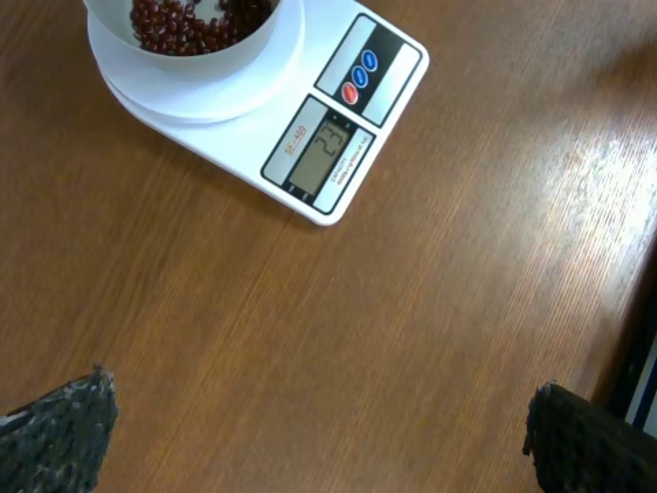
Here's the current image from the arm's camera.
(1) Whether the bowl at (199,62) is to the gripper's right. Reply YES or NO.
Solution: NO
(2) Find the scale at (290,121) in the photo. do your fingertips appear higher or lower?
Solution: lower
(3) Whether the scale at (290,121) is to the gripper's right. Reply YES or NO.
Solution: NO
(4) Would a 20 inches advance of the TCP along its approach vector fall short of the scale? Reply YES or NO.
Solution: NO
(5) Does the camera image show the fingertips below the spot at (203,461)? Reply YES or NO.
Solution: NO
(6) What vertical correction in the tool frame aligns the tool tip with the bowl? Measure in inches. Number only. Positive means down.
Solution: -2.2
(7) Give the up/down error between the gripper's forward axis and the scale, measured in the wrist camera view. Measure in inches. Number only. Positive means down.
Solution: -0.6
